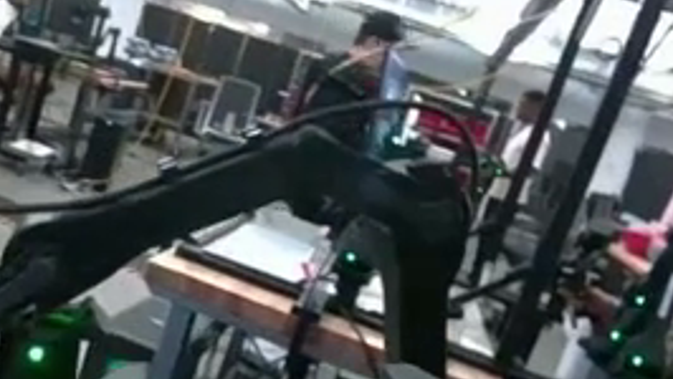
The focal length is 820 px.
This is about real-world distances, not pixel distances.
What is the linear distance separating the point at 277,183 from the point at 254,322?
1174 millimetres

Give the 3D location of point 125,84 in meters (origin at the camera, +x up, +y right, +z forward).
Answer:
(0.710, -1.434, 5.474)

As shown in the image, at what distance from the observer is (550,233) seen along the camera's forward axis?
68.74 inches

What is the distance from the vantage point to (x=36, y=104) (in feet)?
17.994

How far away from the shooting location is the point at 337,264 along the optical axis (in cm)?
182.1

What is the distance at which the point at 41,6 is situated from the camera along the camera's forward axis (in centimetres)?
535.7

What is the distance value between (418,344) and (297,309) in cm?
110.7

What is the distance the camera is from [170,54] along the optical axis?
5.474 metres

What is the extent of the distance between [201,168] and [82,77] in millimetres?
5259

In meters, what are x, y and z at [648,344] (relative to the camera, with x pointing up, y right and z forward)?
(-0.327, 0.636, 1.793)

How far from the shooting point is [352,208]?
545 millimetres

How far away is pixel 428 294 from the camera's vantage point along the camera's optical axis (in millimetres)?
569

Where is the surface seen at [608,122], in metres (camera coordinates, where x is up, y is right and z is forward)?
(0.125, 0.519, 1.721)

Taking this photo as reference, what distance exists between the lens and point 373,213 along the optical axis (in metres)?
0.545

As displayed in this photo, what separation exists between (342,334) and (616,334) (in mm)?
610

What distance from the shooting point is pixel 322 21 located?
548.2cm

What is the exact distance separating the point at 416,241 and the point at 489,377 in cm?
124.2
